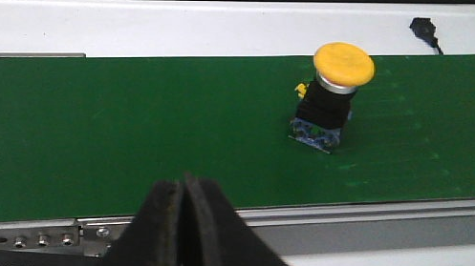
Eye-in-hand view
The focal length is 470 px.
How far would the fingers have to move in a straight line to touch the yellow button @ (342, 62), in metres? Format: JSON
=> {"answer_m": 0.230}
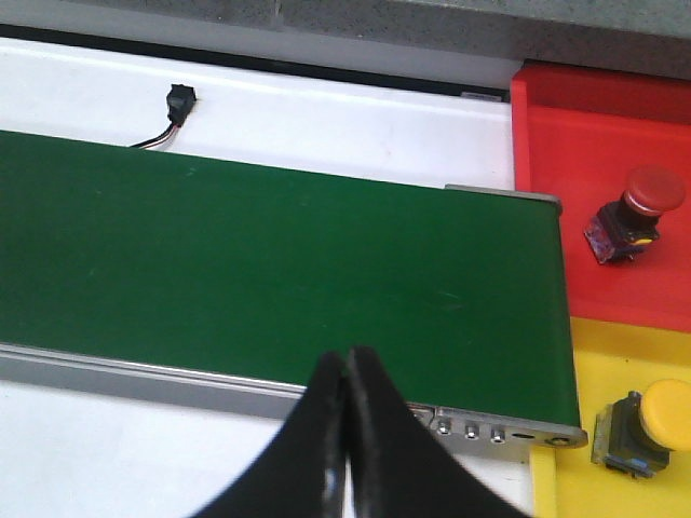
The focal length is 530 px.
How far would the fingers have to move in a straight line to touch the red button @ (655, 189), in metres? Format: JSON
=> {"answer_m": 0.312}
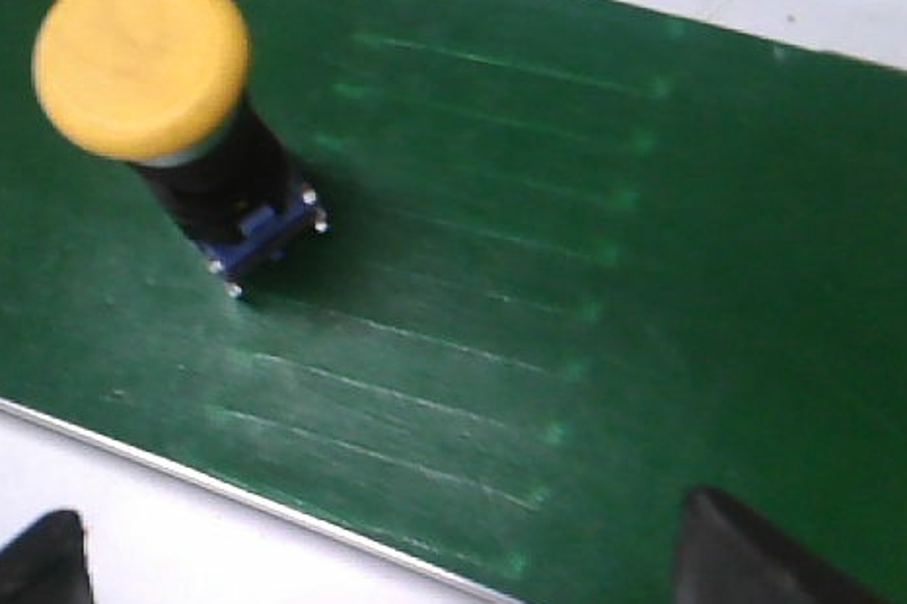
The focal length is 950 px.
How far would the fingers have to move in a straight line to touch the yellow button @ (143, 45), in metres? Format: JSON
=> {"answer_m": 0.093}
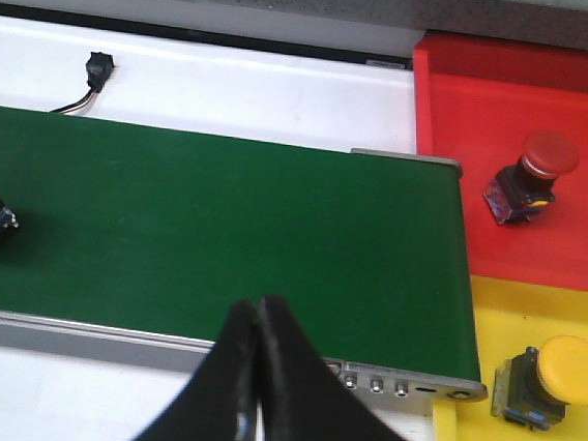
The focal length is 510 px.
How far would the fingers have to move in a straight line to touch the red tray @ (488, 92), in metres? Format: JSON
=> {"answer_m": 0.447}
